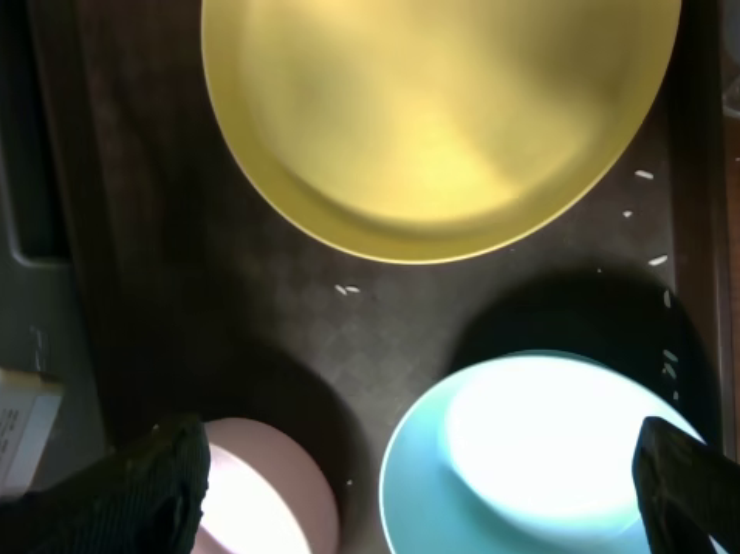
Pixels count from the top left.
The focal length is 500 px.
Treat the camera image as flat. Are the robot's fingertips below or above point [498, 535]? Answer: Above.
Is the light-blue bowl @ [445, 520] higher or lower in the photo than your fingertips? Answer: Lower.
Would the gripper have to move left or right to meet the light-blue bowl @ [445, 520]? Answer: Right.
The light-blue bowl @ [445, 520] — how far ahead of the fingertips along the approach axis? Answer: About 78 mm.
